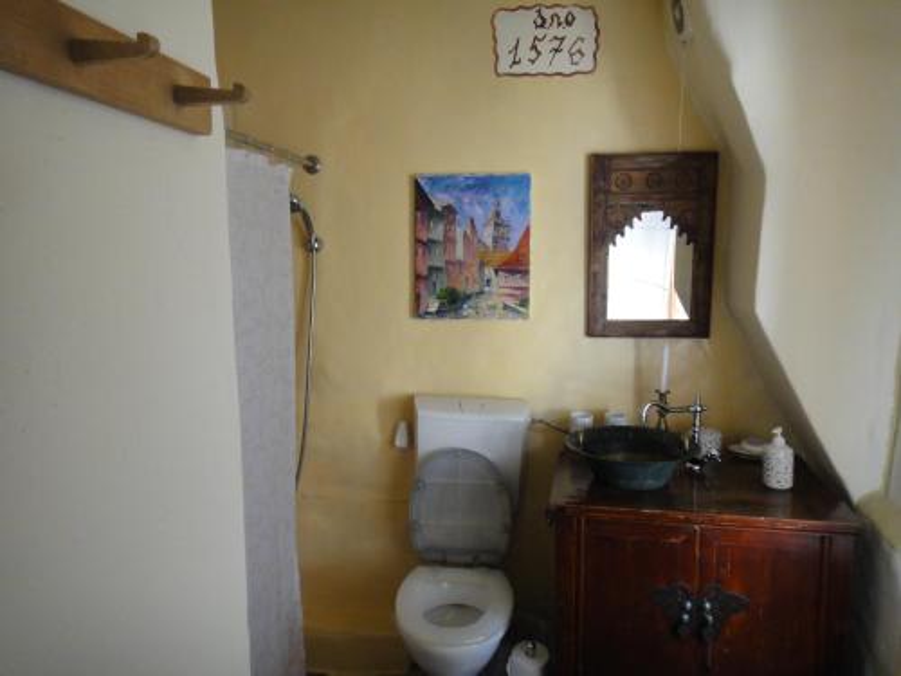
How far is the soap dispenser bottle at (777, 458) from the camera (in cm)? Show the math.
Opposite edges: (778, 425), (778, 490)
True span ~ 19.2 cm
Span in the image = 490 - 425 = 65 px
Focal length ~ 640 px
Depth = focal length * true span / span in the image = 640 * 19.2 / 65 = 189.0 cm
